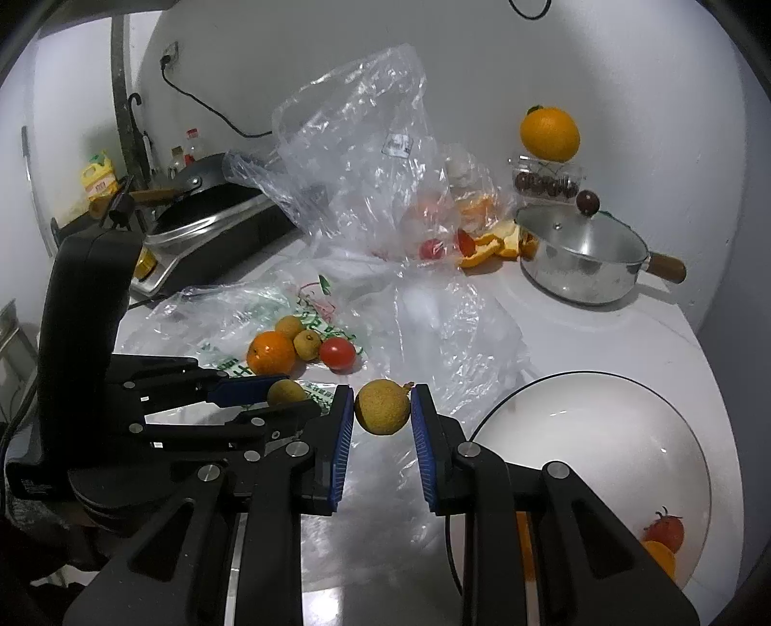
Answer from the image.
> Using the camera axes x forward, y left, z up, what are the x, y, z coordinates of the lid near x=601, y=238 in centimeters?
(27.8, -26.6, 9.3)
